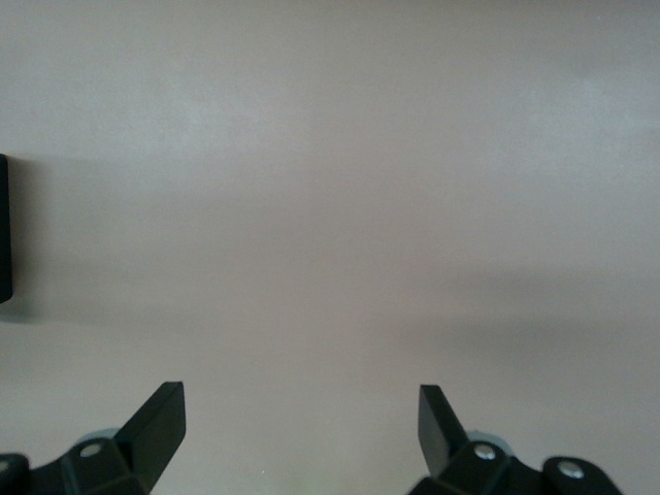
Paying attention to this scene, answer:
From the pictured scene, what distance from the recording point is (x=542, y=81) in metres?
0.524

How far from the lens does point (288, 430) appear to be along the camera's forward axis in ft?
2.090

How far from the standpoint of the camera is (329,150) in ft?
1.817

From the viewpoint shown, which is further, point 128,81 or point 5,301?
point 5,301

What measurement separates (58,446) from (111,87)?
587 millimetres

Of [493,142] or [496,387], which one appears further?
[496,387]

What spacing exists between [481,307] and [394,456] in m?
0.278

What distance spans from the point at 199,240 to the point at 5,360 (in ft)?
1.265

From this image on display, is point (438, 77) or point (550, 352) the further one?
point (550, 352)

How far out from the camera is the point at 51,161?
0.575m

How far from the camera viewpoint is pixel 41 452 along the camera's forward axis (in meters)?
0.666

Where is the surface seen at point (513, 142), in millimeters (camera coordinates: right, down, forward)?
(246, -145, 540)

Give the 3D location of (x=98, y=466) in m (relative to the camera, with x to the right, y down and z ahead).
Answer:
(-0.060, 0.056, 0.101)

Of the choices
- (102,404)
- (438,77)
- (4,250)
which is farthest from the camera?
(102,404)

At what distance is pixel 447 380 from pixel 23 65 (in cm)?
76.1

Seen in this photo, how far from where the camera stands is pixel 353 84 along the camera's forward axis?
1.759 feet

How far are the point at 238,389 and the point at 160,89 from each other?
45.9 centimetres

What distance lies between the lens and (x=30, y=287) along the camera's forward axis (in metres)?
0.612

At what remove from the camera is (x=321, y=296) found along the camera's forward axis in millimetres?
593

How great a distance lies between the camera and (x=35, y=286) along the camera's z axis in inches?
24.08

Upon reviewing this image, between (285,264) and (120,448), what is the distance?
47.6 cm

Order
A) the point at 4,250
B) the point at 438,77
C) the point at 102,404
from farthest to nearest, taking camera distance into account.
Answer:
the point at 102,404
the point at 4,250
the point at 438,77

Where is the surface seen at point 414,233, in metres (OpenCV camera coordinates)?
(0.116, -0.022, 0.570)
